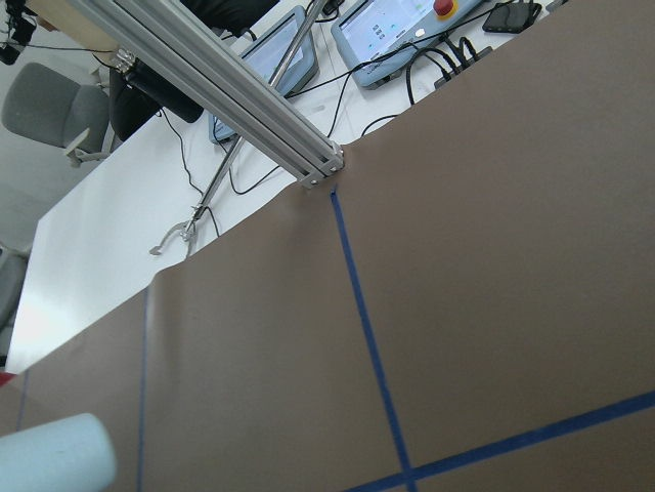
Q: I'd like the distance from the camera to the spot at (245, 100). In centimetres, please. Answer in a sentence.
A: The camera's distance to the spot at (245, 100) comes out to 51.4cm.
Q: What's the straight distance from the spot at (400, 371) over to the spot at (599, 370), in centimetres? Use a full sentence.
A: Measured in 3D, the distance from the spot at (400, 371) to the spot at (599, 370) is 17.3cm.
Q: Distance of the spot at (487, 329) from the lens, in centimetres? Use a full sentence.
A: The estimated depth of the spot at (487, 329) from the camera is 42.9cm.
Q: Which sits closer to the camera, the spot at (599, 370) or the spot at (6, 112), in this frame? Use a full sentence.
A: Of the two, the spot at (599, 370) and the spot at (6, 112), the one nearest the camera is the spot at (599, 370).
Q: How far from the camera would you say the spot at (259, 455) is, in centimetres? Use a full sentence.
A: The spot at (259, 455) has a depth from the camera of 53.1cm.
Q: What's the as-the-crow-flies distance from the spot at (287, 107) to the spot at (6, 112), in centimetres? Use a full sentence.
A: The real-world distance between the spot at (287, 107) and the spot at (6, 112) is approximately 204.1cm.
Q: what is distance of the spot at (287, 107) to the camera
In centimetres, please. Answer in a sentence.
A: The camera's distance to the spot at (287, 107) comes out to 54.7cm.
